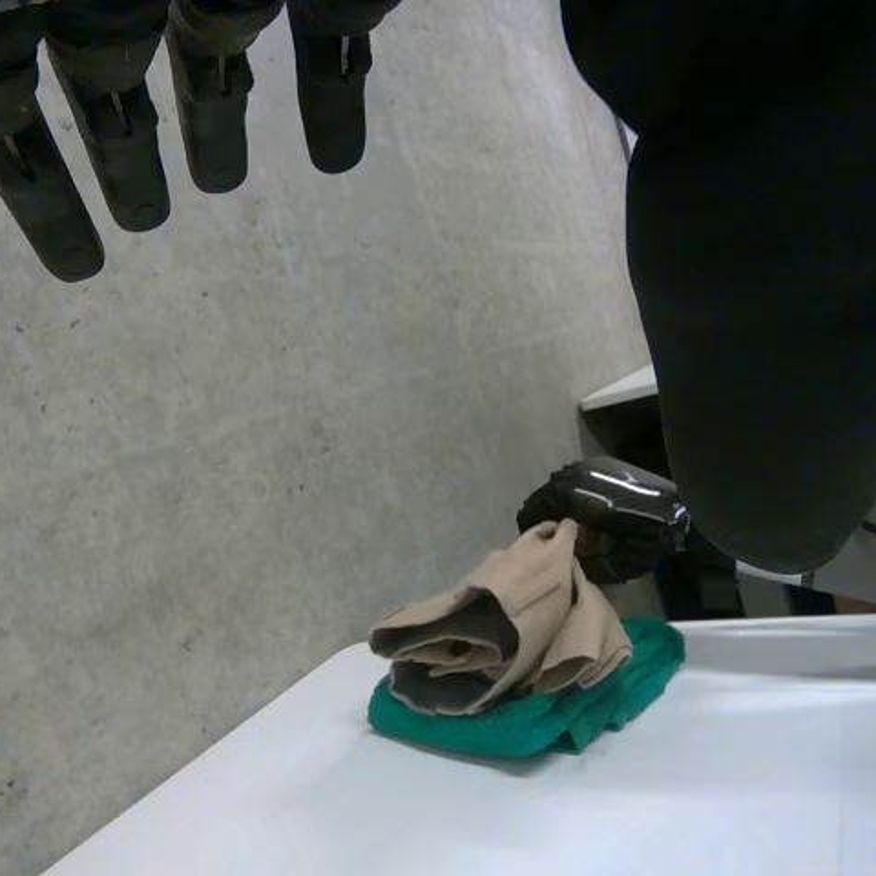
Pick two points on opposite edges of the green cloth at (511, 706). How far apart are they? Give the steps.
True span: about 24.9 cm
Endpoints: (386, 737), (679, 666)
Span in pixels = sqrt((679 - 386)^2 + (737 - 666)^2) = 301 px
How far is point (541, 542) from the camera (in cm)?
55.6
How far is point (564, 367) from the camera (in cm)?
168.1
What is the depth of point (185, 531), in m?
0.755
